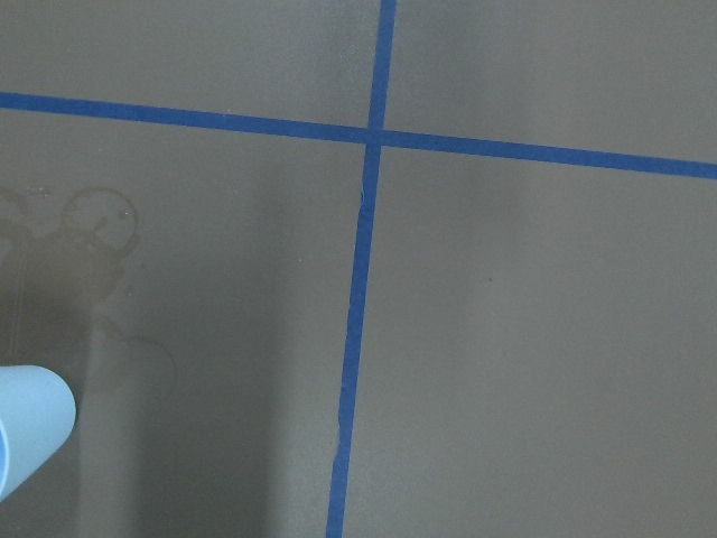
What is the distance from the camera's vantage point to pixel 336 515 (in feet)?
1.07

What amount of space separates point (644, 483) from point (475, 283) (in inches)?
6.77

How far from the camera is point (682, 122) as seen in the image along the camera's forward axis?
13.25 inches

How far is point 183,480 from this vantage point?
324 mm

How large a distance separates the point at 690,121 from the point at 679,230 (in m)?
0.07

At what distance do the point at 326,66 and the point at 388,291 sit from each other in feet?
0.49

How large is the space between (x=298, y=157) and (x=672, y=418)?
296 mm

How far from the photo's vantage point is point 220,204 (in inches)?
12.80

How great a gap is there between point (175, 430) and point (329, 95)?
233mm

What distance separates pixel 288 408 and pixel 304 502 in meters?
0.06

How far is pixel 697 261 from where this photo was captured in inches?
13.25

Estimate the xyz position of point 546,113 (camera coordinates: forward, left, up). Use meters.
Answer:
(0.333, -0.121, 0.099)

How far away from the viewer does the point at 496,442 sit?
332 mm

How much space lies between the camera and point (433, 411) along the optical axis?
33.0cm

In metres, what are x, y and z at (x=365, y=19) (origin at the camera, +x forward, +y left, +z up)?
(0.329, -0.004, 0.157)

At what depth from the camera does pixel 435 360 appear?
330 millimetres

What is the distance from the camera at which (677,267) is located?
0.34 m

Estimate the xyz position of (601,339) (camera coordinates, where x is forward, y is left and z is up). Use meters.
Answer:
(0.334, -0.157, -0.047)
